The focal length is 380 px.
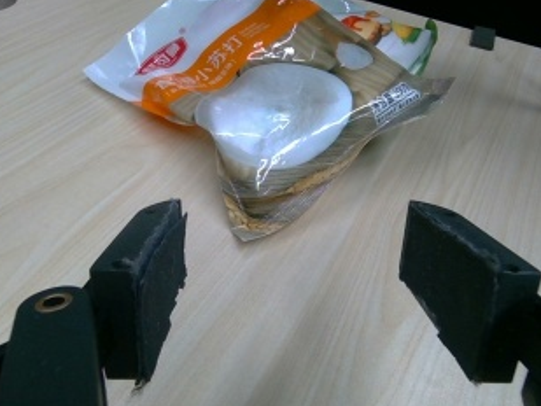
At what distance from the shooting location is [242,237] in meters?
0.20

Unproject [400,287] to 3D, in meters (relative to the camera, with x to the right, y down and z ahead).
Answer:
(0.063, 0.041, 0.187)

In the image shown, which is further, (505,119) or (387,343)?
(505,119)

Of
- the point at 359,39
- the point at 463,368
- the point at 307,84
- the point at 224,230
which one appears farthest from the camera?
the point at 359,39

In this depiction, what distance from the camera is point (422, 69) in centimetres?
27.4

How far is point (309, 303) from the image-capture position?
17.7 centimetres

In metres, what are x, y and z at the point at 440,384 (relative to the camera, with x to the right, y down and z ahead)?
(0.070, 0.075, 0.158)

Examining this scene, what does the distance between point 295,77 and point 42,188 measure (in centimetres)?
16.1

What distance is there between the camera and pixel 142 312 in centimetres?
6.9

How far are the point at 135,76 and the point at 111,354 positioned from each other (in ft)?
0.80

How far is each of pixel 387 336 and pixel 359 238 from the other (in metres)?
0.05

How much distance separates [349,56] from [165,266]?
8.02 inches

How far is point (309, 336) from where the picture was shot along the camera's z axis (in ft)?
0.55

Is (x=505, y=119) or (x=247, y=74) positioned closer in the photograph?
(x=247, y=74)

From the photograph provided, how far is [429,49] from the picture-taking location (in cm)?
27.8

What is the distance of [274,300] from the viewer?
0.18 m

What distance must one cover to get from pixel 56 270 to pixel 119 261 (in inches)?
5.28

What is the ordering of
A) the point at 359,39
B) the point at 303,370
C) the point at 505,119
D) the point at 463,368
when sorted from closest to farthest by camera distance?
the point at 463,368 < the point at 303,370 < the point at 359,39 < the point at 505,119

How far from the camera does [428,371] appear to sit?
16.1 centimetres

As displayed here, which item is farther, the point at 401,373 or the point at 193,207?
the point at 193,207

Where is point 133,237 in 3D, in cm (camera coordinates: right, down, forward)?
(-2.9, 0.7, 7.9)

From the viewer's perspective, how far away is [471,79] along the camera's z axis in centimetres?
32.4

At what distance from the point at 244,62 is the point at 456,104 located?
168 mm
